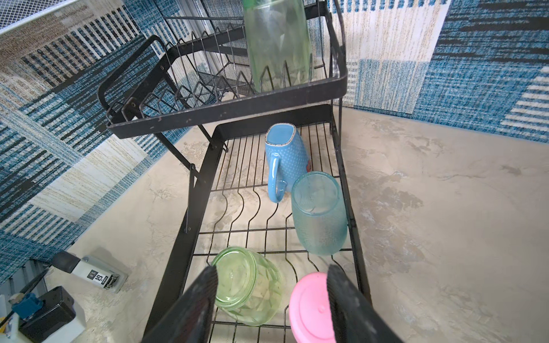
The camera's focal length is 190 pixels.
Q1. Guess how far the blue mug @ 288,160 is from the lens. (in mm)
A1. The distance between the lens and the blue mug @ 288,160 is 320 mm.

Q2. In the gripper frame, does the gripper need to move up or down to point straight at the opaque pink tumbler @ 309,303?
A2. In the end effector's frame, pointing straight at the opaque pink tumbler @ 309,303 requires the gripper to move down.

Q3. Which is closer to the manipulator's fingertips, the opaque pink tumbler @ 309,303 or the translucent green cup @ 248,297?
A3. Of the translucent green cup @ 248,297 and the opaque pink tumbler @ 309,303, the fingertips are closer to the opaque pink tumbler.

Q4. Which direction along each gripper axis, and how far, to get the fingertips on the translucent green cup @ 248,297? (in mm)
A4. The TCP reaches the translucent green cup @ 248,297 after a tool-frame translation of 27 mm left, 133 mm down and 74 mm forward.

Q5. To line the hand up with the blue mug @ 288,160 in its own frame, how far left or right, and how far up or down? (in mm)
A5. To center the blue mug @ 288,160 on the tool axis, the gripper moves 26 mm right and 41 mm down.

